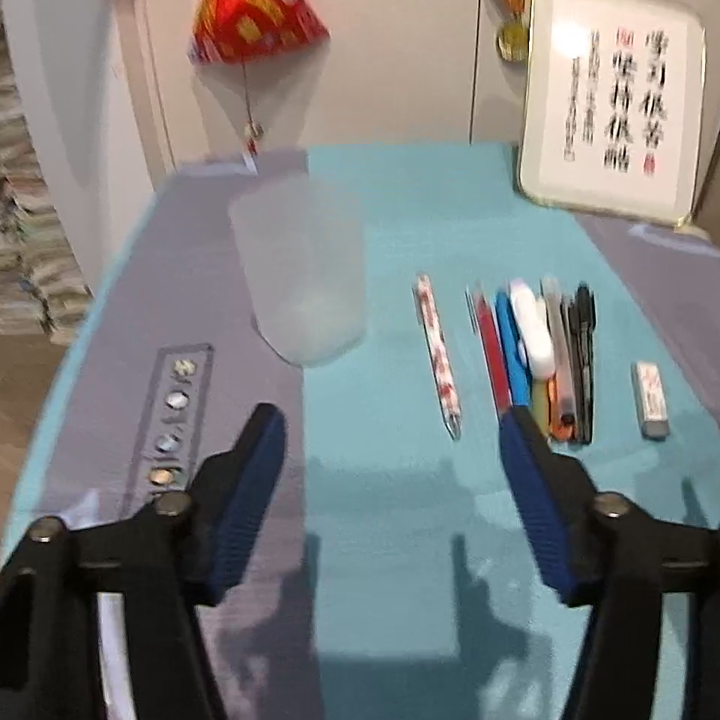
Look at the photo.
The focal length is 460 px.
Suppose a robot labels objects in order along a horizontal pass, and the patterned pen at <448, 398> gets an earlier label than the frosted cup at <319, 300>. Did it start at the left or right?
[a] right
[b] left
a

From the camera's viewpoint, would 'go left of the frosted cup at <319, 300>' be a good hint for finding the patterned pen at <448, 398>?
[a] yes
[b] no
b

